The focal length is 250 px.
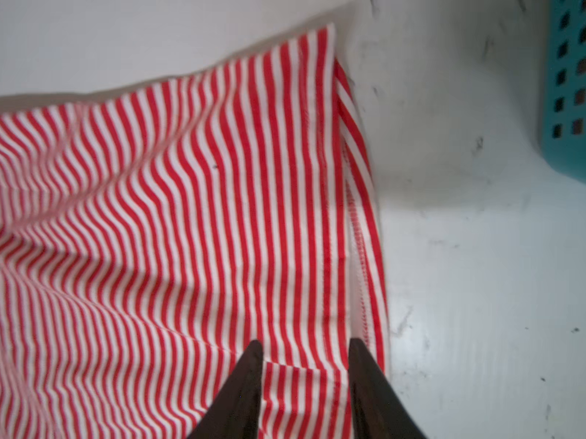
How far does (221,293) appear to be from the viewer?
17.5 cm

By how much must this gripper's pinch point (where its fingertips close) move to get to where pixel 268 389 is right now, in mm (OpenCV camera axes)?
(-20, 64, 81)

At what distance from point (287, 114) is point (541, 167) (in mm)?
140

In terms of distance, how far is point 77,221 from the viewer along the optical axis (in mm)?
186

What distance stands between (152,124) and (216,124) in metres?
0.045

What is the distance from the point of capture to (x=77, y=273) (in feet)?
0.638

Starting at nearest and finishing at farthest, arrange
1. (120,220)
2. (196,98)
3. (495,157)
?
(495,157) < (196,98) < (120,220)

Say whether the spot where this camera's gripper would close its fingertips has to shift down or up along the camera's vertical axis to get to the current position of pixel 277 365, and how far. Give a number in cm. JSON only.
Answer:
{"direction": "down", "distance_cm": 4.7}

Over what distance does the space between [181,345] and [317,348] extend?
0.334 feet

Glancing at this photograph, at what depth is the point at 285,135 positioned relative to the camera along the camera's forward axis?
147mm

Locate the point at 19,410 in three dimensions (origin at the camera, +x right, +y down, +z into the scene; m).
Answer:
(-0.240, 0.157, 0.233)

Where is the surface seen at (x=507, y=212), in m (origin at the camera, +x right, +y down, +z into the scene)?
(0.119, -0.004, 0.130)

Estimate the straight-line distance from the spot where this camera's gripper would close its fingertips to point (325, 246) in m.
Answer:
0.069

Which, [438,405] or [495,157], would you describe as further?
[438,405]

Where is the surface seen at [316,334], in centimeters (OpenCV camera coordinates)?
(1.6, 7.1, 16.4)

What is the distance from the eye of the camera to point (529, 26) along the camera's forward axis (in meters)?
0.112

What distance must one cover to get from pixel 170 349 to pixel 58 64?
0.201m

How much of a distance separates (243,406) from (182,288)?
0.129 m

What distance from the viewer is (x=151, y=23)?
6.00 inches

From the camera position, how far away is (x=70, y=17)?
162mm

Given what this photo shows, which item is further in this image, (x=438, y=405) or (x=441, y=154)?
(x=438, y=405)

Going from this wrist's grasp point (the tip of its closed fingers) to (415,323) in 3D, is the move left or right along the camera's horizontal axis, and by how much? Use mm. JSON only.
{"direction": "right", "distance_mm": 73}

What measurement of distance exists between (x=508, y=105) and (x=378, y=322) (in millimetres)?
135

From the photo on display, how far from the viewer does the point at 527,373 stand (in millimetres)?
143

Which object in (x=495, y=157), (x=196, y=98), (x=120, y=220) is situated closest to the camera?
(x=495, y=157)

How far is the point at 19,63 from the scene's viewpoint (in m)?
0.176

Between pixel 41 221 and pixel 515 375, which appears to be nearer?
pixel 515 375
